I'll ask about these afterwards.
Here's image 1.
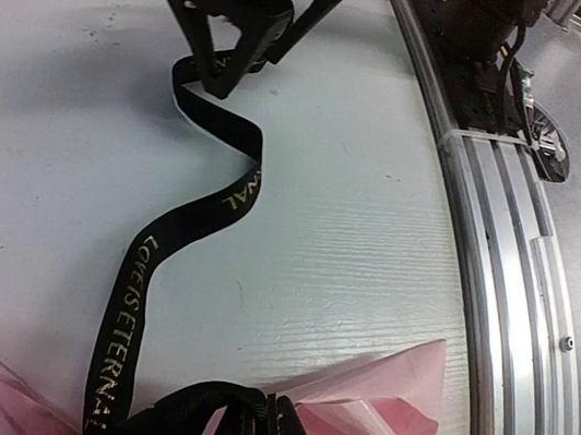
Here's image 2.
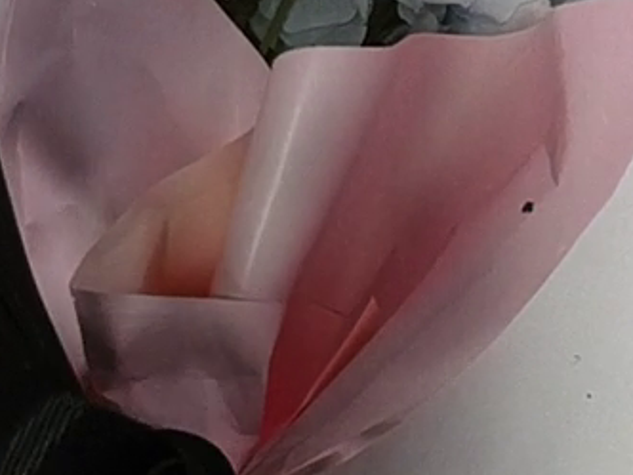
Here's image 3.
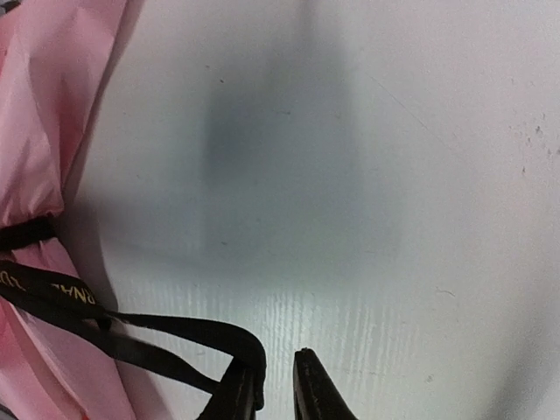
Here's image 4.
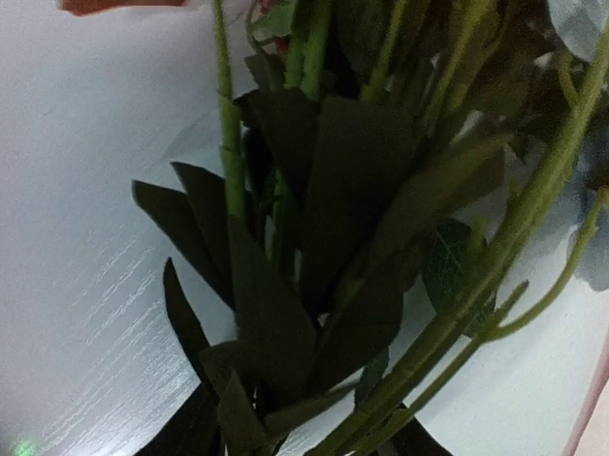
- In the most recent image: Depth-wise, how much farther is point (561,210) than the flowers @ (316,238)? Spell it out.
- four centimetres
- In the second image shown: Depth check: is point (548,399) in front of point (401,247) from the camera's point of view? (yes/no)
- no
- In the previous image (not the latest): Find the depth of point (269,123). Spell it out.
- sixteen centimetres
